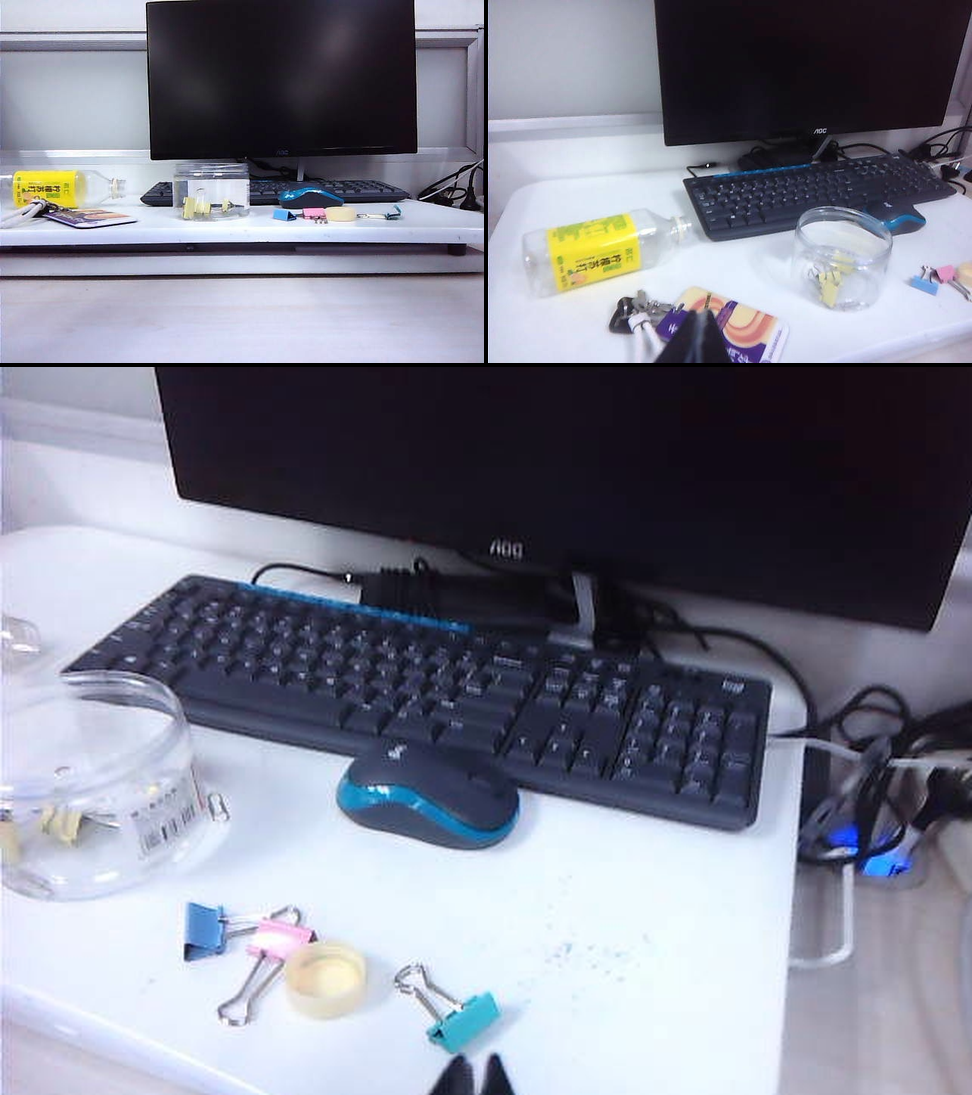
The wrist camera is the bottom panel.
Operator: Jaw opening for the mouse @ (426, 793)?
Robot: Approximately 51 millimetres.
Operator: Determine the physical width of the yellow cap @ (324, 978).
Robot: roughly 33 millimetres
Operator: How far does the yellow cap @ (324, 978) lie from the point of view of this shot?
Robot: I'd say 324 millimetres.
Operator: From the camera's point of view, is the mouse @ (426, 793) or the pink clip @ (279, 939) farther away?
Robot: The mouse is more distant.
